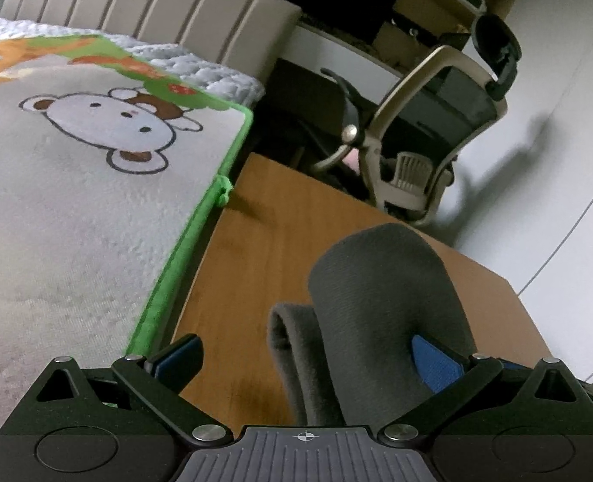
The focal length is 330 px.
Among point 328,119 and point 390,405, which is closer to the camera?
point 390,405

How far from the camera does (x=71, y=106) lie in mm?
292

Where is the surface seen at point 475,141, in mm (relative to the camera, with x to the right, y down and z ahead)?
(819, -471, 1292)

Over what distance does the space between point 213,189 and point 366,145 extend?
24.73 inches

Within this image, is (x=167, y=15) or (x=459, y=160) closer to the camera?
(x=167, y=15)

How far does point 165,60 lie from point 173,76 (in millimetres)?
238

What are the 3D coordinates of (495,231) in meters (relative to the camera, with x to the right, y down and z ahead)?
(0.725, -0.043, 1.034)

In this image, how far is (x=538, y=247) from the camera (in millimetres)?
826

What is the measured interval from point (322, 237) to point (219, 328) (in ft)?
0.558

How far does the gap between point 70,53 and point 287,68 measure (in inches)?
39.80

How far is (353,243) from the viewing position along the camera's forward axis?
0.169m

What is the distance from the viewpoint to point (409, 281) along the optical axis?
154 millimetres

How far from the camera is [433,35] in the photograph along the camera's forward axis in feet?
4.752

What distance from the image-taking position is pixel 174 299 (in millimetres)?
186

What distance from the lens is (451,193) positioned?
53.25 inches

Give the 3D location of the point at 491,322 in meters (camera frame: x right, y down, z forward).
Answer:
(0.257, 0.105, 0.364)

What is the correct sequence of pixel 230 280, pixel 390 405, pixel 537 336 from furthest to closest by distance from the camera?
pixel 537 336 > pixel 230 280 > pixel 390 405

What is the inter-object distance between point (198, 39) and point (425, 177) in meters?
0.955

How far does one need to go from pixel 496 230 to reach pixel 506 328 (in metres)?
0.808

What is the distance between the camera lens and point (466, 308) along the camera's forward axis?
14.17 inches

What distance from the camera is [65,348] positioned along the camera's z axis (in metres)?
0.121

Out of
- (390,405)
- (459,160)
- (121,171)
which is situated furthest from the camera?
(459,160)

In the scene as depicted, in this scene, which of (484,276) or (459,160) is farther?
(459,160)
